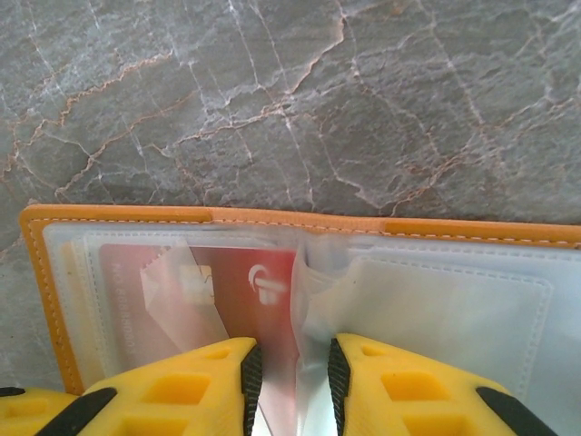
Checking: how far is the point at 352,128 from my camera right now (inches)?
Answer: 3.1 inches.
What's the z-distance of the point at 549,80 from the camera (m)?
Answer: That's 0.068 metres.
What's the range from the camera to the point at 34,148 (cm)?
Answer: I'd estimate 10.5 centimetres.
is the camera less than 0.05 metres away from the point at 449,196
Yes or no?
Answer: no
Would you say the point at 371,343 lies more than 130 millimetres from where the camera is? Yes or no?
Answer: no
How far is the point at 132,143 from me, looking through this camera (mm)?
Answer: I'd say 96 millimetres.
